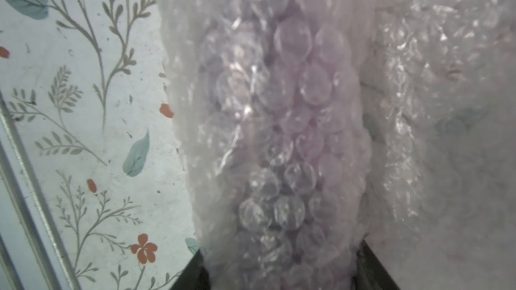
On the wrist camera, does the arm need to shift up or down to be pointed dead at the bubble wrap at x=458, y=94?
up
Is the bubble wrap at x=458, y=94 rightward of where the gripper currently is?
yes
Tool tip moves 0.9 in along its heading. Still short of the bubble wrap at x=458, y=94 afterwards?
yes
